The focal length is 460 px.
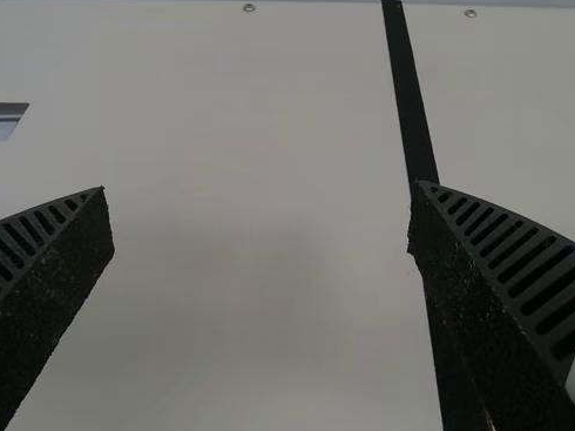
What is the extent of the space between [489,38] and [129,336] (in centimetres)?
46.7

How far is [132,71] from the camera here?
1.511 ft

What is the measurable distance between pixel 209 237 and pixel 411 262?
0.479 ft

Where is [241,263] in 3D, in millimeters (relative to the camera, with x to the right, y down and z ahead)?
(-32, 34, 326)

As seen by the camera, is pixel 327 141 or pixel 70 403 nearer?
pixel 70 403

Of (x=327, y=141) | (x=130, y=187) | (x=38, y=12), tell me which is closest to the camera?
(x=130, y=187)

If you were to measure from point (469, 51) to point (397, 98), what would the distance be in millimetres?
119

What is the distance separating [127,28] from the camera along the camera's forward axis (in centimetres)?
50.7

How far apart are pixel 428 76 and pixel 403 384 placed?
30.7 centimetres

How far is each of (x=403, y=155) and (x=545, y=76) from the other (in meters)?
0.196

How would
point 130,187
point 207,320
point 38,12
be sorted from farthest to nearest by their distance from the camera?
point 38,12
point 130,187
point 207,320

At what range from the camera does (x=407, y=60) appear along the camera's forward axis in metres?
0.470

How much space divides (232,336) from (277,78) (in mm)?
266

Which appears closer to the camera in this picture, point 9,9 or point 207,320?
point 207,320

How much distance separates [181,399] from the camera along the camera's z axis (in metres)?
0.270

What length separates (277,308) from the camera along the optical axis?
30.5 cm

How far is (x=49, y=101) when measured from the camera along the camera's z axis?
0.431 m

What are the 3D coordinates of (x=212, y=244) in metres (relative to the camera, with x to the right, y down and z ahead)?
(-0.054, 0.021, 0.336)

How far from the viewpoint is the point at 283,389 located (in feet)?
0.897

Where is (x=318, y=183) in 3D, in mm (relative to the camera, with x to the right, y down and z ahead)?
(25, -26, 370)

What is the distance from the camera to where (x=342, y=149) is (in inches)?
15.48

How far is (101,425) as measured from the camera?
262 mm

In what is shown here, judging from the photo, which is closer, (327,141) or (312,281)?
(312,281)
